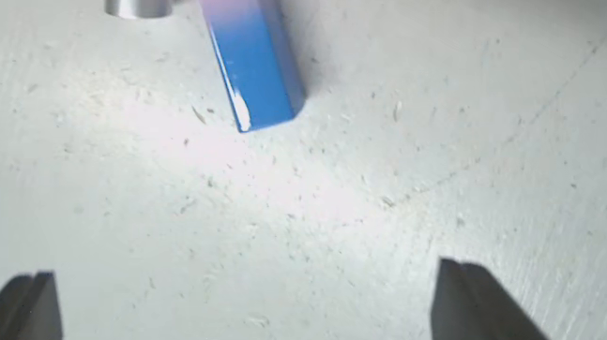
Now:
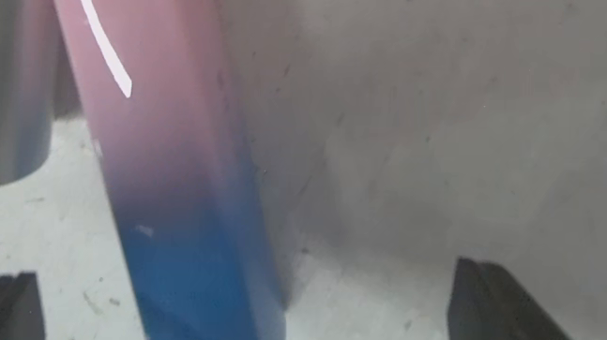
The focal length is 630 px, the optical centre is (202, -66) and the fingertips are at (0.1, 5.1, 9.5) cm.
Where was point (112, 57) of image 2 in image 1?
out of view
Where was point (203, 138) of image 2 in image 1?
out of view
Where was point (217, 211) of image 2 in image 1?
[257, 13]
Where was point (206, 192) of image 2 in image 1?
[252, 6]
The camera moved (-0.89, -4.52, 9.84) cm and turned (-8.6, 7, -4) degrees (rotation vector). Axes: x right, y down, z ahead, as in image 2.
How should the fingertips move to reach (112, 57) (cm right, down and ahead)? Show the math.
Match in image 1: out of view, so can't triangulate
Estimated depth ≈ 9.5 cm
Right of the camera ≈ -1.4 cm
Down from the camera ≈ 1.7 cm
Offset = (right, down, depth) − fingertips = (-1.4, 1.7, 9.5) − (0.1, 5.1, 9.5) = (-1.5, -3.4, 0.0) cm
Between the fingers? no
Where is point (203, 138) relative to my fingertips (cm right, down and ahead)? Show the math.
Match in image 1: out of view, so can't triangulate
Estimated depth ≈ 9.5 cm
Right of the camera ≈ 0.0 cm
Down from the camera ≈ 2.9 cm
Offset = (right, down, depth) − fingertips = (0.0, 2.9, 9.5) − (0.1, 5.1, 9.5) = (-0.1, -2.2, 0.0) cm
Between the fingers? no
